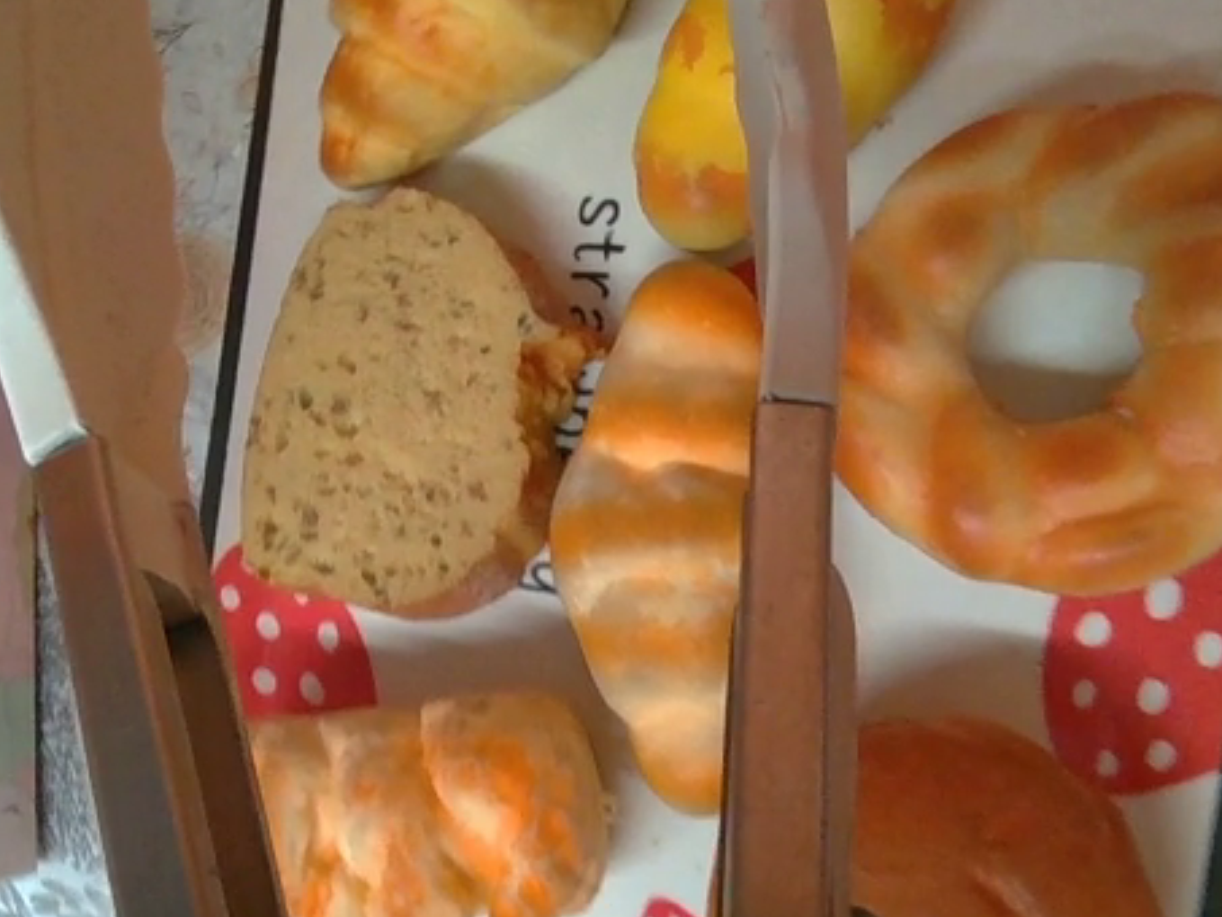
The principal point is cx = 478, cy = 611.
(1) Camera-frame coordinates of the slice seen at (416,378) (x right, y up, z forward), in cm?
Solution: (-1.6, 6.1, 27.5)
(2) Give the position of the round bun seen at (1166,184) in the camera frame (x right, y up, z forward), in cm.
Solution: (13.6, 8.4, 20.5)
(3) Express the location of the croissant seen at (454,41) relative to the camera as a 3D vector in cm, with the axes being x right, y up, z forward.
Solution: (-0.6, 13.8, 25.3)
